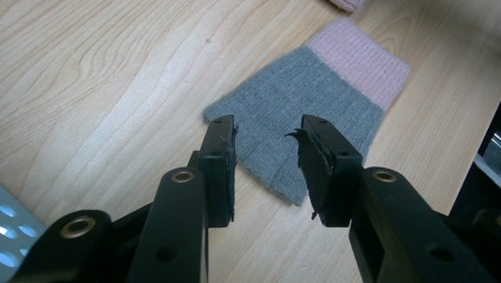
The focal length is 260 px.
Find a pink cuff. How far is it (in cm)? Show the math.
Location: (372, 70)
Edge pixels: (322, 30), (400, 91)
Size in the image = sqrt((400 - 322)**2 + (91 - 30)**2) = 99 px
Real size ~ 8.5 cm
Depth = focal length * real size / size in the image = 260 * 8.5 / 99 = 22.3 cm
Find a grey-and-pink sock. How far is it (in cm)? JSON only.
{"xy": [336, 80], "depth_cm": 20.8}
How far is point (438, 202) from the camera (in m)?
0.20
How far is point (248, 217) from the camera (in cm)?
17.1
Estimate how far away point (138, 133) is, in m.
0.17
